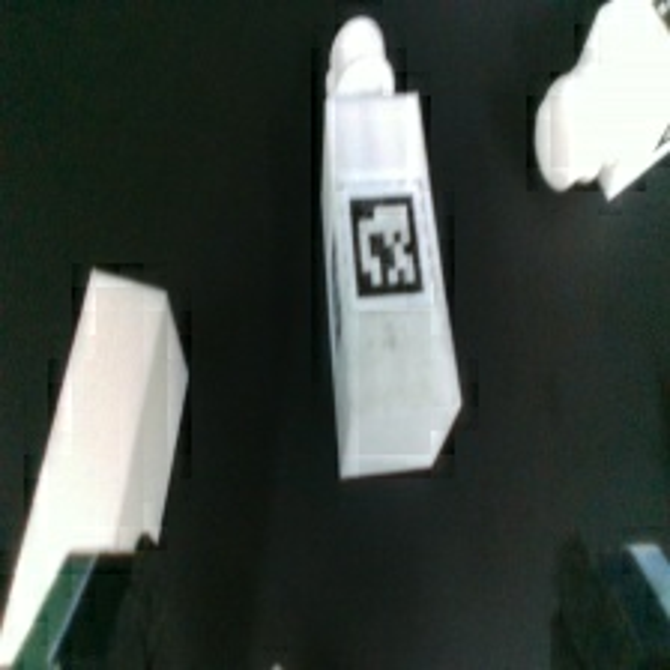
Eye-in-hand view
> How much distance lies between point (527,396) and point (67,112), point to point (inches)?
I get 7.0 in.
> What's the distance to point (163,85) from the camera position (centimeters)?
The camera is 18.6 cm from point (163,85).
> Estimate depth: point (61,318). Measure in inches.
6.1 in from the camera.
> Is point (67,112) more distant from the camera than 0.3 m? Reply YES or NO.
NO
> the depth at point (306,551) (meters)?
It's roughly 0.143 m from the lens.
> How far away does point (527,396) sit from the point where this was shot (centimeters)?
Around 16.3 cm.
